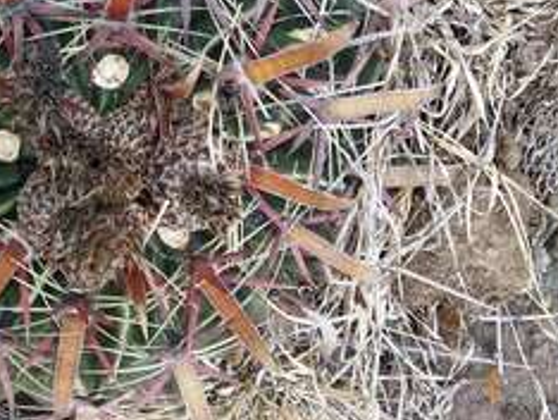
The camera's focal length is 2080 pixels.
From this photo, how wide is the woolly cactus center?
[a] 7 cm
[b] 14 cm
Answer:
[a] 7 cm
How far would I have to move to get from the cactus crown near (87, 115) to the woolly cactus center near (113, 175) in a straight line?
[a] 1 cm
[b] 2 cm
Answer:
[b] 2 cm
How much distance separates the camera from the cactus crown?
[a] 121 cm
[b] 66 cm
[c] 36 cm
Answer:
[b] 66 cm
